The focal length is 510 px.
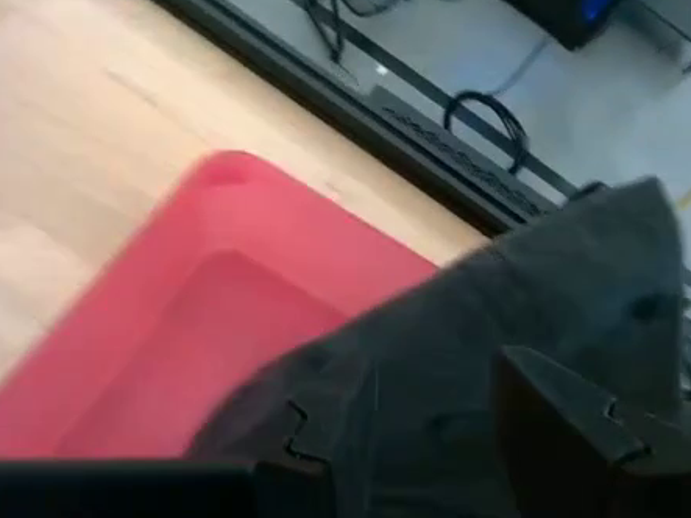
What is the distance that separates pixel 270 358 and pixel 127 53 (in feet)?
0.67

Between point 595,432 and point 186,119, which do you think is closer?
point 595,432

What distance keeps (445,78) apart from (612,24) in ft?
3.27

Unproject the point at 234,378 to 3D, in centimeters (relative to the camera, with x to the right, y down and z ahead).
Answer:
(-5.1, 5.6, 23.9)

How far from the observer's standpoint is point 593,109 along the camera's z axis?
1.69m

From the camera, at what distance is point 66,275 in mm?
241

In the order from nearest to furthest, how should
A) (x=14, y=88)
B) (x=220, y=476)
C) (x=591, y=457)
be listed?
(x=220, y=476) < (x=591, y=457) < (x=14, y=88)

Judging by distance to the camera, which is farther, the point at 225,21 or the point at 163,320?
the point at 225,21

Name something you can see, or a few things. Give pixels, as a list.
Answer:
- dark hat (538, 323)

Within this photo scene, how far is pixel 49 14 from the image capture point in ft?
1.01

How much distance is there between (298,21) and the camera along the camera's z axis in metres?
1.48

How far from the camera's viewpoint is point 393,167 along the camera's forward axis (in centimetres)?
32.3

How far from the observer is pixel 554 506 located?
2.83 inches

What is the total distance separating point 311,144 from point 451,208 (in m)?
0.10

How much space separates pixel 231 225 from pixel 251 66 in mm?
133

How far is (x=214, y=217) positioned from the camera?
0.788 feet

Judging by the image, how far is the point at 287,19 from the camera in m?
1.47

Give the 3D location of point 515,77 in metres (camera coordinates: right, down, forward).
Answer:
(0.564, -0.602, 1.642)
